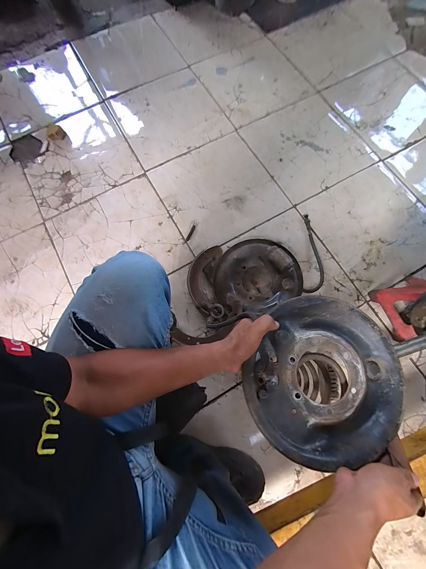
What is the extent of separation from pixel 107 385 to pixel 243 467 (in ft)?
1.584

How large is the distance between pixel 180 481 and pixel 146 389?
8.50 inches

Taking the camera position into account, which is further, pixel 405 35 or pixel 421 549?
pixel 405 35

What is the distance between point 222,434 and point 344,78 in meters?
1.395

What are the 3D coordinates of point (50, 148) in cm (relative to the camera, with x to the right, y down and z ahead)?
(-60.8, -50.7, 86.6)

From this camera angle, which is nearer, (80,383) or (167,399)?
(80,383)

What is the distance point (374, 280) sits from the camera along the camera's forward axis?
0.763m

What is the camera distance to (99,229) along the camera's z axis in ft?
2.701

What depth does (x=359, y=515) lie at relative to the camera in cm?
27.2

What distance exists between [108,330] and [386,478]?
1.384 ft

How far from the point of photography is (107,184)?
86.2cm

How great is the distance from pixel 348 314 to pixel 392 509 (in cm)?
26.4

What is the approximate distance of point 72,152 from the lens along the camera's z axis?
870mm

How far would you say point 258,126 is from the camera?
3.045 ft

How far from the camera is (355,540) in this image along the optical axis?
10.11 inches

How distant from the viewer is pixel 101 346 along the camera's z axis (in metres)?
0.345

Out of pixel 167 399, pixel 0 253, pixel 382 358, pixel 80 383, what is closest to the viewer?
pixel 80 383

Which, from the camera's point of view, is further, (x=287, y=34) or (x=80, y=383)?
(x=287, y=34)

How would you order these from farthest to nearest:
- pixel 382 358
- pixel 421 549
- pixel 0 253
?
pixel 0 253, pixel 421 549, pixel 382 358

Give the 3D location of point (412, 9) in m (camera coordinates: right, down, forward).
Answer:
(0.886, -1.222, 1.032)

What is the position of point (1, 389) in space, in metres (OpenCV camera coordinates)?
(-0.182, 0.090, 0.200)

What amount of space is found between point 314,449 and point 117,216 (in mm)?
849

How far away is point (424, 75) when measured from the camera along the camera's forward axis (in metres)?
0.937
